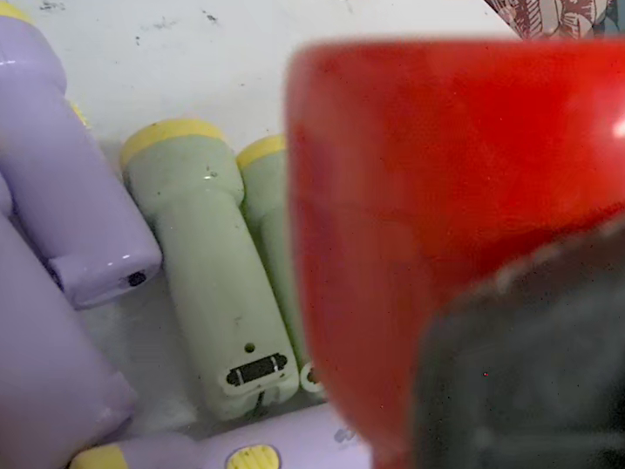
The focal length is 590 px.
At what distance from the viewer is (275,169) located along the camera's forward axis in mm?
294

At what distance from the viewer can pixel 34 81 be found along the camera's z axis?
0.28 metres

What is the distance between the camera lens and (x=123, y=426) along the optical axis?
0.25 m

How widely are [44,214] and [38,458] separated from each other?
0.274 ft

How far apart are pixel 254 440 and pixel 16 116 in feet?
0.49

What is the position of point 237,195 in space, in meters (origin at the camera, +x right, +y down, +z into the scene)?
(-0.029, -0.016, 0.286)

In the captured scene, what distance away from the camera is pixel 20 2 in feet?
1.17

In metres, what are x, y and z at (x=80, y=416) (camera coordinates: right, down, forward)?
(-0.068, 0.054, 0.215)

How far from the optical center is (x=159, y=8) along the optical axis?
15.44 inches

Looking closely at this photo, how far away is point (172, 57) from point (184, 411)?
19.8 centimetres

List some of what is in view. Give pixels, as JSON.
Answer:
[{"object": "red flashlight", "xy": [517, 194]}]

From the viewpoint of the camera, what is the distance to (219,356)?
241mm

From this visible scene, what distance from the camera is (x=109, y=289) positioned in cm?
26.2

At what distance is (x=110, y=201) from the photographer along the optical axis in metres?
0.26
